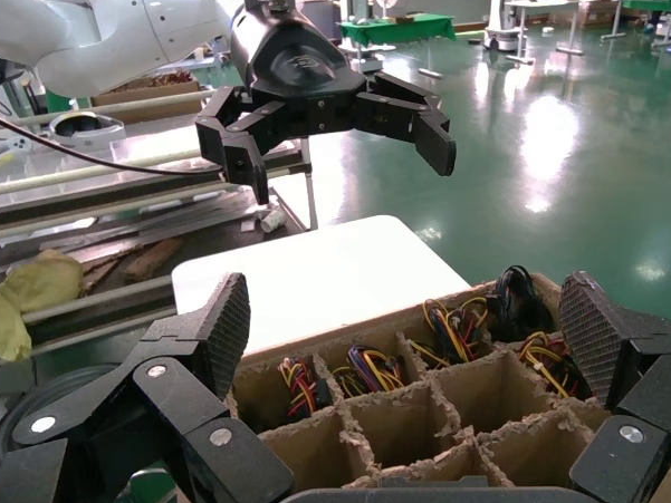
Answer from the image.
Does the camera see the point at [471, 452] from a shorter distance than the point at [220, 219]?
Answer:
Yes
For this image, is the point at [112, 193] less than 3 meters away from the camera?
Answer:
Yes
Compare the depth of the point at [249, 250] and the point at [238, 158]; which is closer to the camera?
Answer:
The point at [238, 158]
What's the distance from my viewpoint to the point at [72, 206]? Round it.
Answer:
1.4 meters
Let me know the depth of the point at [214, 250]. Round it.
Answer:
1.8 meters
